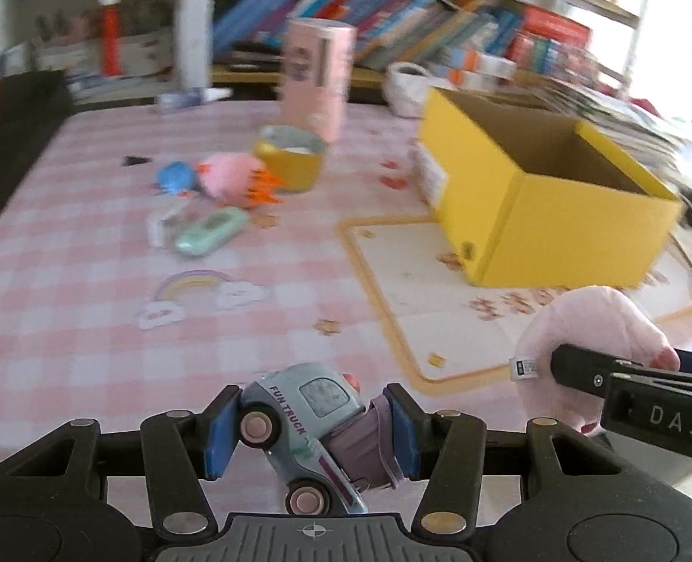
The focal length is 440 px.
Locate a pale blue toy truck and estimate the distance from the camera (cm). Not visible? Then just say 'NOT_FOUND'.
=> x=309, y=430, 12.6 cm
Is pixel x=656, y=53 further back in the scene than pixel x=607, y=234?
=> Yes.
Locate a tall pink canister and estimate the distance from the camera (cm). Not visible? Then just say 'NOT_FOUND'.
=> x=317, y=76, 49.5 cm
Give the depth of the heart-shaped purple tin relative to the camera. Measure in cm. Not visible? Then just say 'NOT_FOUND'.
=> NOT_FOUND
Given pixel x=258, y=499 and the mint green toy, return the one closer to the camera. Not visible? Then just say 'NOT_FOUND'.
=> In the depth comparison of pixel x=258, y=499 and the mint green toy, the closer one is pixel x=258, y=499.
